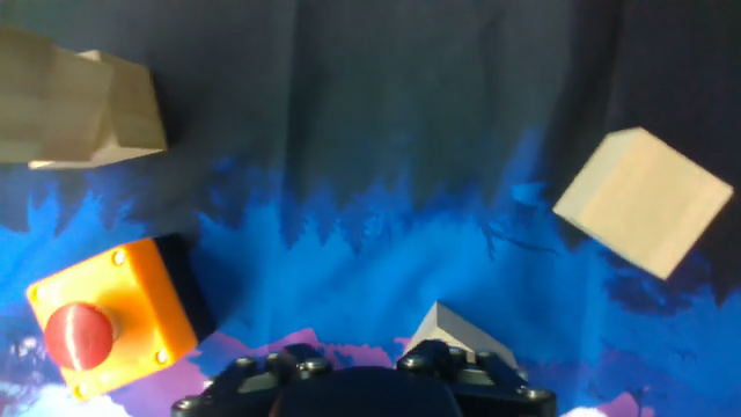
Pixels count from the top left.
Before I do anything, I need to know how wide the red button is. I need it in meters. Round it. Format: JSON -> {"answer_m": 0.04}
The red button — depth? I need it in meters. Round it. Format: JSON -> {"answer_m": 0.29}
